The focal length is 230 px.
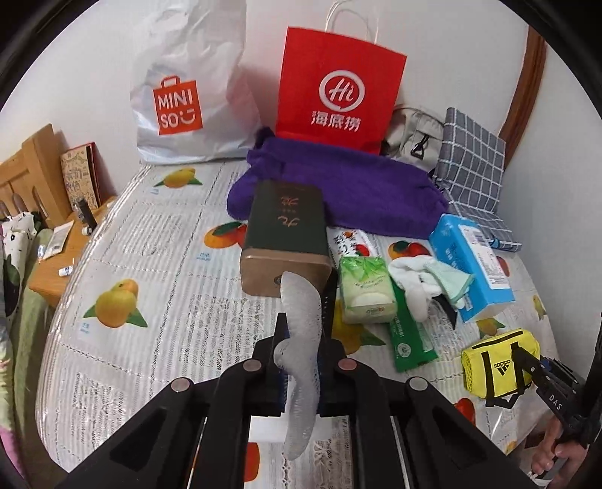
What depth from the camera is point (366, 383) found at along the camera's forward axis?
65mm

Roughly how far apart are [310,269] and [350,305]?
0.054 meters

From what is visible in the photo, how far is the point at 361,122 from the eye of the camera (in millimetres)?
383

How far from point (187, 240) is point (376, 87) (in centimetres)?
42.0

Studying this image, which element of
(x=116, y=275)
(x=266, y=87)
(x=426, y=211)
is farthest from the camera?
(x=266, y=87)

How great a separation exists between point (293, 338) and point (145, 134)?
0.436 metres

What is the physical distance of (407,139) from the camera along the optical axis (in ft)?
1.393

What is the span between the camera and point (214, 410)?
5.2cm

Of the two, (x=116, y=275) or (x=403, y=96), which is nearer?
(x=116, y=275)

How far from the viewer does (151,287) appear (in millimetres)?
219

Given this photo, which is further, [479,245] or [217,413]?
[479,245]

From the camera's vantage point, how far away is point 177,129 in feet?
0.979

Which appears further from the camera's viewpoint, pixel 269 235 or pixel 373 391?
pixel 269 235

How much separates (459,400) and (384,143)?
1.655 ft

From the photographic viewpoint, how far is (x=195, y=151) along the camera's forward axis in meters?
0.350

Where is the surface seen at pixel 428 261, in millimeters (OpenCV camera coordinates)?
(153, 0, 240)

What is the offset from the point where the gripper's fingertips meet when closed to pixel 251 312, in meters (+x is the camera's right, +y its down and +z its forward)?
(-0.045, 0.016, 0.093)

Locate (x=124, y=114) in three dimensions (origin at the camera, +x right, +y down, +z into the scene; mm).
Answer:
(-452, -385, 383)

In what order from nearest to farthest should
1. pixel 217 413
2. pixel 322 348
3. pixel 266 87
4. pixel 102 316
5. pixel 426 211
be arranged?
pixel 217 413 < pixel 322 348 < pixel 102 316 < pixel 426 211 < pixel 266 87

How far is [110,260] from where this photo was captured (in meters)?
0.227

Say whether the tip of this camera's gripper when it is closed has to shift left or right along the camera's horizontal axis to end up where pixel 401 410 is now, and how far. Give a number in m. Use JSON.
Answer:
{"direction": "right", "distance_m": 0.035}

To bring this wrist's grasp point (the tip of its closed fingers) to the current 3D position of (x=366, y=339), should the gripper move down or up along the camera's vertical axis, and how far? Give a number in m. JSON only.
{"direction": "down", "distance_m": 0.045}

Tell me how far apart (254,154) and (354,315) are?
0.279m

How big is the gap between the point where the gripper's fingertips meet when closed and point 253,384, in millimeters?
62

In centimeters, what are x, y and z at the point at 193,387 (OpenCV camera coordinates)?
(-3.5, 4.3, 6.4)

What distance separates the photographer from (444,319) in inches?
9.80

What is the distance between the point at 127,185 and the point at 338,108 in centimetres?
41.7
